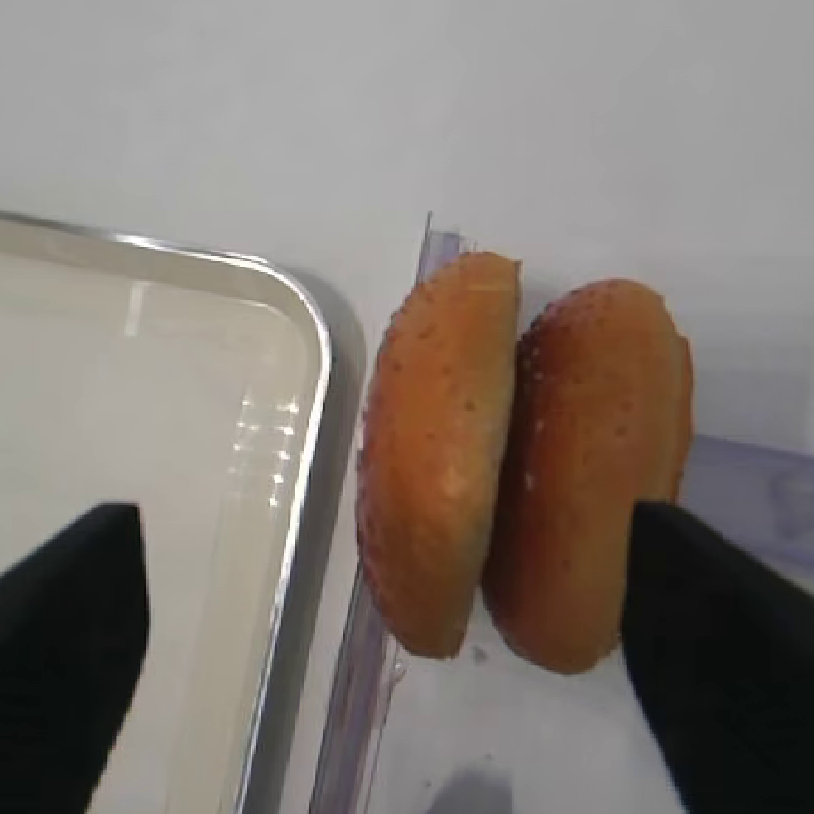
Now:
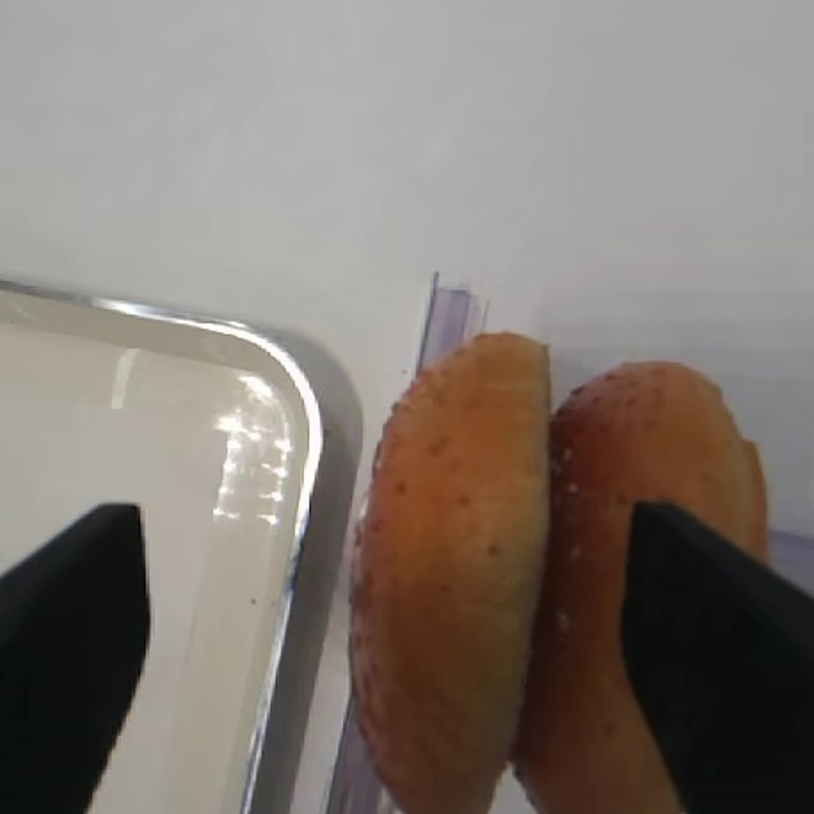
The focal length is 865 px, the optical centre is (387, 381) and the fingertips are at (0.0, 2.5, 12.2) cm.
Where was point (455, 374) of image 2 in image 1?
[443, 281]
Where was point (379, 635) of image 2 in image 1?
[379, 485]
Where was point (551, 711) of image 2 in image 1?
[519, 556]
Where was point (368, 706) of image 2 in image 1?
[371, 544]
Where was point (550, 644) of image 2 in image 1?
[518, 500]
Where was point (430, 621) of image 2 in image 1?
[419, 475]
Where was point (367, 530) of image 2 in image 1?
[372, 403]
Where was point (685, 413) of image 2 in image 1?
[629, 312]
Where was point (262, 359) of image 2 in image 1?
[277, 290]
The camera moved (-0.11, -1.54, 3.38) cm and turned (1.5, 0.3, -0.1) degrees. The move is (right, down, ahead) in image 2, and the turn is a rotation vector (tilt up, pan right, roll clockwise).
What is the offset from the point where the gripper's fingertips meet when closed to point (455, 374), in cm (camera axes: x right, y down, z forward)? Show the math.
In image 1: (443, 281)
Lens distortion: small
Corrected for the turn = (443, 281) rotated by (-1.5, -0.3, 0.1) degrees = (438, 304)
Shift in y = 304 - 374 = -70 px
Pixels from centre = 304 - 381 = -77 px
Depth = (focal length × move down - pixels from centre × move ahead) / shift = (865 × (-1.54) - (-77) × 3.38) / (-70) = (-1332.1 - (-260.26)) / (-70) = -1071.84 / (-70) = 15.3 cm
Right of the camera = (x - centre x) × depth / focal length = (455 - 387) × 15.3 / 865 = 1.2 cm
Down from the camera = (y - centre y) × depth / focal length = (374 - 381) × 15.3 / 865 = -0.1 cm
From the fingertips = (right, down, depth) - fingertips = (1.2, -0.1, 15.3) - (0.0, 2.5, 12.2) = (1.2, -2.6, 3.1) cm
If I closed now, would that point be between the fingertips? no
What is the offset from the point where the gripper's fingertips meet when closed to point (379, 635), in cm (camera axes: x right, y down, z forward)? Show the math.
In image 1: (379, 485)
Lens distortion: small
Corrected for the turn = (379, 485) rotated by (-1.5, -0.3, 0.1) degrees = (374, 508)
Shift in y = 508 - 635 = -127 px
Pixels from centre = 508 - 381 = 127 px
Depth = (focal length × move down - pixels from centre × move ahead) / shift = (865 × (-1.54) - 127 × 3.38) / (-127) = (-1332.1 - 429.26) / (-127) = -1761.36 / (-127) = 13.9 cm
Right of the camera = (x - centre x) × depth / focal length = (379 - 387) × 13.9 / 865 = -0.1 cm
Down from the camera = (y - centre y) × depth / focal length = (635 - 381) × 13.9 / 865 = 4.1 cm
From the fingertips = (right, down, depth) - fingertips = (-0.1, 4.1, 13.9) - (0.0, 2.5, 12.2) = (-0.1, 1.6, 1.7) cm
If I closed now, would that point be between the fingertips? no
